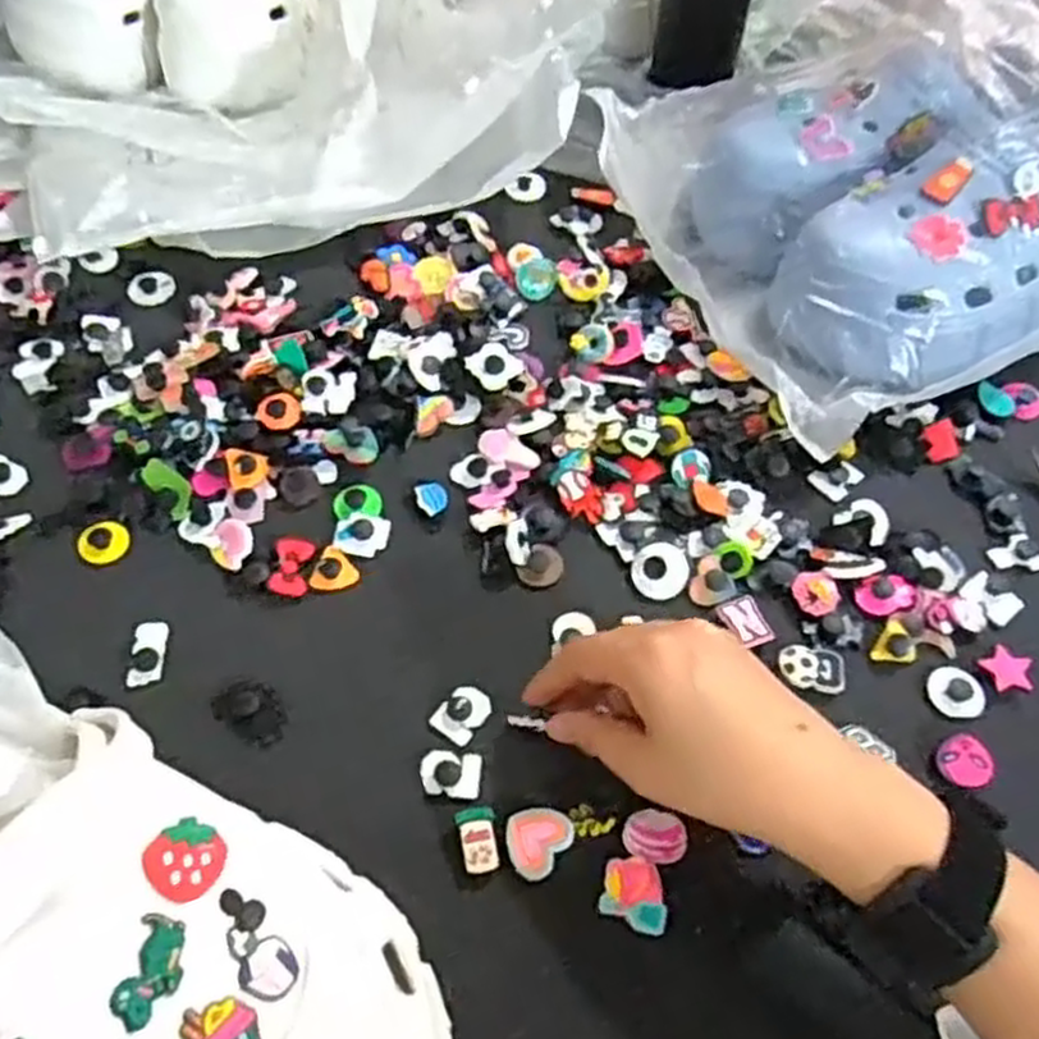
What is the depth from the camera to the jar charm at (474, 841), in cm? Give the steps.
Edges: (472, 806), (486, 875)
True span across the view ≈ 2.9 cm
Span in the image = √((486 - 472)² + (875 - 806)²) = 70 px
Focal length ≈ 920 px
Depth = focal length · true span / span in the image = 920 · 2.9 / 70 = 38.1 cm
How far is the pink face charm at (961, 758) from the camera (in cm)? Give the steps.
Edges: (933, 761), (994, 761)
True span across the view ≈ 2.7 cm
Span in the image = 994 - 933 = 61 px
Depth = focal length · true span / span in the image = 920 · 2.7 / 61 = 40.7 cm
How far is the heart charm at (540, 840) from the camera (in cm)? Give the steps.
Edges: (538, 807), (538, 882)
True span across the view ≈ 3.2 cm
Span in the image = 882 - 807 = 75 px
Depth = focal length · true span / span in the image = 920 · 3.2 / 75 = 39.3 cm
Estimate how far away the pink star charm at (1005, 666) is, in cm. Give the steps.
Edges: (977, 663), (1032, 663)
True span across the view ≈ 2.6 cm
Span in the image = 1032 - 977 = 55 px
Depth = focal length · true span / span in the image = 920 · 2.6 / 55 = 43.5 cm
